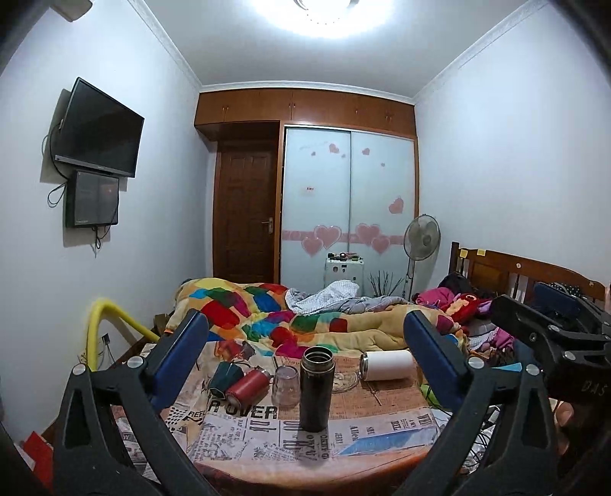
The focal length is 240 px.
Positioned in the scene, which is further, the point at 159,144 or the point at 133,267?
the point at 159,144

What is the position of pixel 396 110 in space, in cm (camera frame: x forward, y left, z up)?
(231.0, -107.8, 161.7)

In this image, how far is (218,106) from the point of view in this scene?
2206 mm

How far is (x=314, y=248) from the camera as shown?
8.139 ft

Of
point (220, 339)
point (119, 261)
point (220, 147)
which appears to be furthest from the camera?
point (220, 147)

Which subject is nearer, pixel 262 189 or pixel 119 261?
pixel 119 261

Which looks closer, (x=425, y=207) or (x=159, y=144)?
(x=159, y=144)

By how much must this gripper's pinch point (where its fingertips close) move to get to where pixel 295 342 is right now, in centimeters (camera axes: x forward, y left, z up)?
(78.0, 4.1, -35.8)

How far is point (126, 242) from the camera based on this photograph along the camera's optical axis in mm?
1296

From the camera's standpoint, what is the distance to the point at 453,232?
1.787 meters

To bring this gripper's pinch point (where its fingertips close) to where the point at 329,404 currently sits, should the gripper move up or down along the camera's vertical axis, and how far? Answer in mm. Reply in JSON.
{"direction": "down", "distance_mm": 280}

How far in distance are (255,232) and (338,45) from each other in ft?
7.894

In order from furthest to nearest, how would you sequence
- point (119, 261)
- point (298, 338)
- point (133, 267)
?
point (133, 267) > point (119, 261) > point (298, 338)

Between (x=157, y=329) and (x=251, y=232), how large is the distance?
1762 mm

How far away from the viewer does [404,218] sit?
2469mm

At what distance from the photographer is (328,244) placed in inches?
97.62

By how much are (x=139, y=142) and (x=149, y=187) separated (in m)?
0.437

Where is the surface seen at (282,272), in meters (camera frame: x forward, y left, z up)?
(2.488, 0.246, -0.275)

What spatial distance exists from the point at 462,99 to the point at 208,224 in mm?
3261

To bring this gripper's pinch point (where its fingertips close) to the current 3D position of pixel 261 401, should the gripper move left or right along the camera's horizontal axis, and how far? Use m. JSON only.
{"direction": "left", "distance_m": 0.108}

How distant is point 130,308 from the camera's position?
1.307 meters

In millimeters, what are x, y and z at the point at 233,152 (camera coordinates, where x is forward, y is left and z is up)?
(2924, 992, 1276)

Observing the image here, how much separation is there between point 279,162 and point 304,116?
1.963 feet

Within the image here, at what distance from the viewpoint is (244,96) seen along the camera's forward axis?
2207 millimetres

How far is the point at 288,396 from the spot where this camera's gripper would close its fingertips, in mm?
469

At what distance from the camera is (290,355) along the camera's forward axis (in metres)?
0.810

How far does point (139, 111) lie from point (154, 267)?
128.1cm
